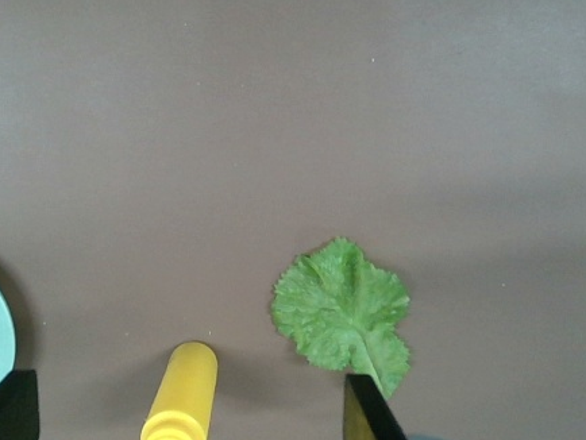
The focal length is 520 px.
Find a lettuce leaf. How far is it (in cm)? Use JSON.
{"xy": [339, 307], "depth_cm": 48.5}
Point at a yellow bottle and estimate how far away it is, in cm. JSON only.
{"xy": [174, 435], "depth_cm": 36.3}
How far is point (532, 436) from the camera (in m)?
0.507
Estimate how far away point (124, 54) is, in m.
0.478
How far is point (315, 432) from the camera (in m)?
0.516
